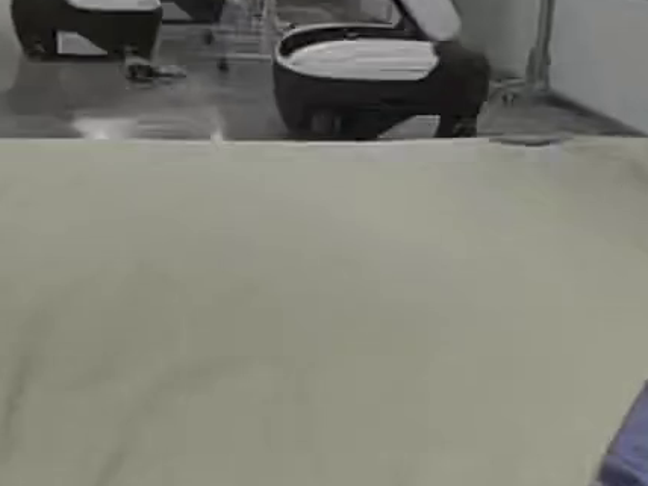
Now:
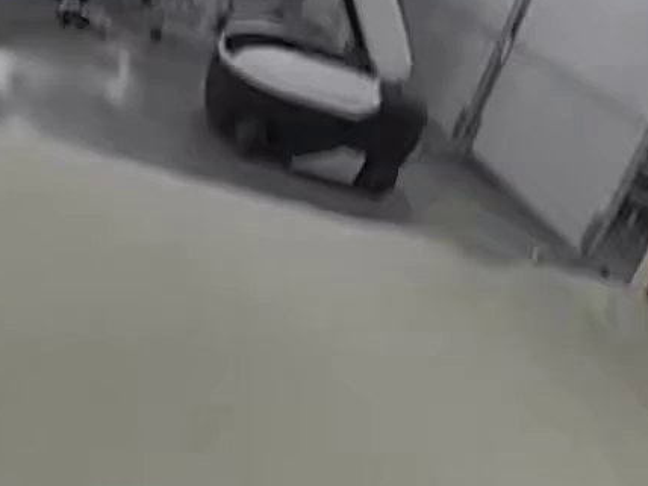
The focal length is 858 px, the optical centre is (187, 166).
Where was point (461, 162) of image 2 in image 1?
[543, 101]
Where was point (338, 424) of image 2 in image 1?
[366, 282]
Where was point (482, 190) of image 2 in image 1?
[570, 123]
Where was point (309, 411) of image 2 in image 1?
[337, 276]
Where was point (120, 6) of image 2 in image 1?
[184, 51]
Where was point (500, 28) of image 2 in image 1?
out of view
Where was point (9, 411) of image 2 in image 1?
[61, 315]
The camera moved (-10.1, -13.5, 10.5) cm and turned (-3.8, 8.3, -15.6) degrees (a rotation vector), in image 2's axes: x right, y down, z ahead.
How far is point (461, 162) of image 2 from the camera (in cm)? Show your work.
Same point in image 1: (543, 101)
Lens distortion: too large to triangulate
Depth by eye ≈ 369.2 cm
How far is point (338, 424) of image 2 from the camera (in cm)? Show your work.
Same point in image 1: (366, 282)
Lens distortion: too large to triangulate
Depth by eye ≈ 68.9 cm
